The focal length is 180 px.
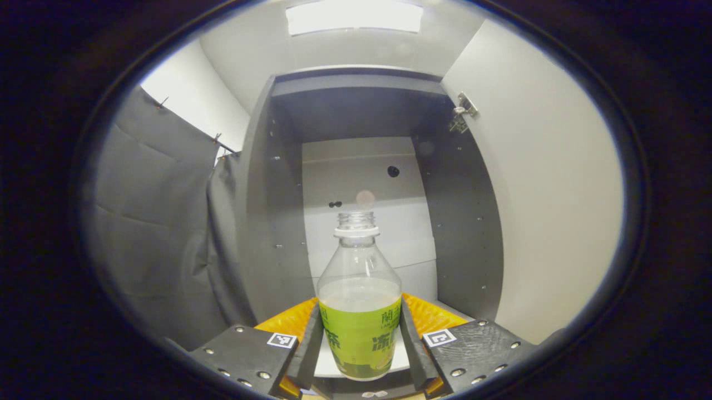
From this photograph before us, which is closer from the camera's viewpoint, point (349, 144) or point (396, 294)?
point (396, 294)

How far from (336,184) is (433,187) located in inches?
8.69

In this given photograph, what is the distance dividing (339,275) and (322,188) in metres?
0.31

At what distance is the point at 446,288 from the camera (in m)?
0.32

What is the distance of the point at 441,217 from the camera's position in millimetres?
354

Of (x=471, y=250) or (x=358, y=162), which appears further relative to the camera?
(x=358, y=162)

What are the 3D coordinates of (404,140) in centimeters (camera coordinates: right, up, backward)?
(13.2, 18.7, -43.7)

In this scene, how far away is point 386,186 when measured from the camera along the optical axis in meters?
0.41

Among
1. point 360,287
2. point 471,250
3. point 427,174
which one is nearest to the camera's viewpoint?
point 360,287

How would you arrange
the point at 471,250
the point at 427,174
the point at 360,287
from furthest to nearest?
the point at 427,174
the point at 471,250
the point at 360,287

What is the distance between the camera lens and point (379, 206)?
15.61 inches

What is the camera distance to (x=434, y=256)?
0.38m

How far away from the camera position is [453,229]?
31.2cm

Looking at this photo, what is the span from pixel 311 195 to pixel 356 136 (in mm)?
199

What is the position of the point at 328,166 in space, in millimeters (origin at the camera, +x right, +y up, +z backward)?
(-63, 94, -404)

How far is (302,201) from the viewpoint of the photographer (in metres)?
0.38

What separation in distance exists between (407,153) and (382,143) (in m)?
0.07

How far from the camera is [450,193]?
31.9 centimetres

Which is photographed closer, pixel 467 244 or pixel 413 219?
pixel 467 244

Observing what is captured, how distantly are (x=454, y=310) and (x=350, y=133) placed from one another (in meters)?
0.53

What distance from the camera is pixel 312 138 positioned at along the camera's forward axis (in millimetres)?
398

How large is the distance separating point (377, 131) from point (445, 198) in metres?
0.24

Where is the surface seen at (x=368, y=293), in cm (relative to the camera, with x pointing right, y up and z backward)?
(0.8, -6.0, -9.1)
